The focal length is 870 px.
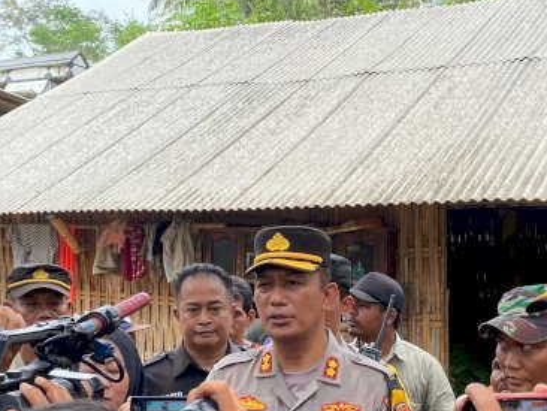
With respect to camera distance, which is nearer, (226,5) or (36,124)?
(36,124)

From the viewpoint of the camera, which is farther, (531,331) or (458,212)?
(458,212)

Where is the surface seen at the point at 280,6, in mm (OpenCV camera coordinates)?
(146, -4119, 18589)

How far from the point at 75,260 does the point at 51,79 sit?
9.68 meters

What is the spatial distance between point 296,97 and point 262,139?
104cm

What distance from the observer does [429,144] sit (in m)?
7.94

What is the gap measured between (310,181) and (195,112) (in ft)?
9.23

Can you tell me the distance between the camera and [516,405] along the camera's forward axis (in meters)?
1.44

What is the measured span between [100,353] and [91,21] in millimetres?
36983

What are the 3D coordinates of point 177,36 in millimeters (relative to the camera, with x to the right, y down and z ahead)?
(-1454, -2541, 13517)

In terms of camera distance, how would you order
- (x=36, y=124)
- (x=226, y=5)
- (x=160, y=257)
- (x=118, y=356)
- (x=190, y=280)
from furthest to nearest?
(x=226, y=5) → (x=36, y=124) → (x=160, y=257) → (x=190, y=280) → (x=118, y=356)

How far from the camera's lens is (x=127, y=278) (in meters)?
9.37

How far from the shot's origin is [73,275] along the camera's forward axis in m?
9.75

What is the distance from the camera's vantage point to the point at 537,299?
2.55 meters

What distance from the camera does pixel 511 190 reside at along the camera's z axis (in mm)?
6749

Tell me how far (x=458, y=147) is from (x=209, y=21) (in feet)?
39.3

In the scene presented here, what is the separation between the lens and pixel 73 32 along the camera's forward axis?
3745 centimetres

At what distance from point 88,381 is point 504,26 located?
9.13m

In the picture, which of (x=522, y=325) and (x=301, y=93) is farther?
(x=301, y=93)

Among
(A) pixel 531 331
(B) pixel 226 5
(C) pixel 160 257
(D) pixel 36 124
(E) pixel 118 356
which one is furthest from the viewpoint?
(B) pixel 226 5

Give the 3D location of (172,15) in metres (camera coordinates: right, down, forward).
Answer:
(-2.88, -5.40, 25.60)

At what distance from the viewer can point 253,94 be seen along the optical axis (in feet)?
33.8

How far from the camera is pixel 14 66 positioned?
21993 mm
